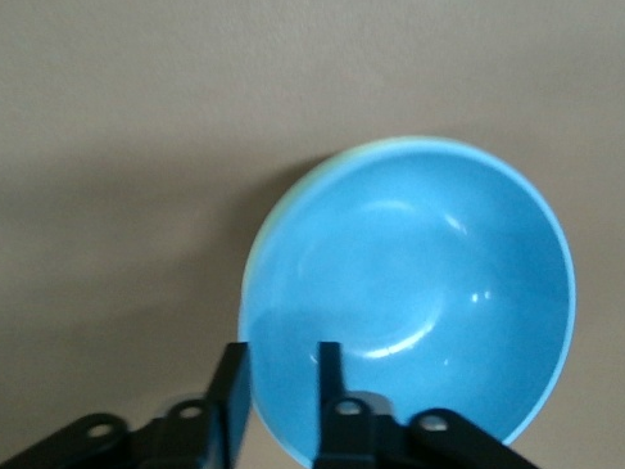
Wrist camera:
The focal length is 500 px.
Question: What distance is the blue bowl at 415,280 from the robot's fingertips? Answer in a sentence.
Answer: It measures 9.3 cm.

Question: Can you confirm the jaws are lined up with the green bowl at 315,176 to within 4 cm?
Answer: No.

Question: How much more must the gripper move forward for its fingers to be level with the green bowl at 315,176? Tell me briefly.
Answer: Something like 3.4 cm.

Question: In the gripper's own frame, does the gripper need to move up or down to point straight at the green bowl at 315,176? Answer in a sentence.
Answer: Move the gripper up.

